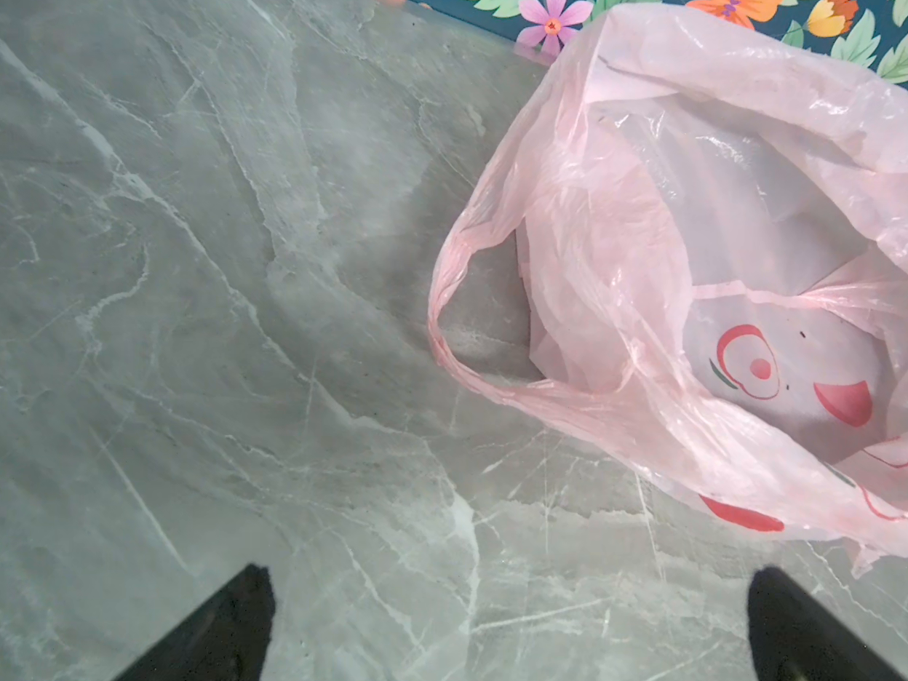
lateral correction for the bag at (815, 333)	Right: 231 mm.
end effector approach offset of the bag	262 mm.
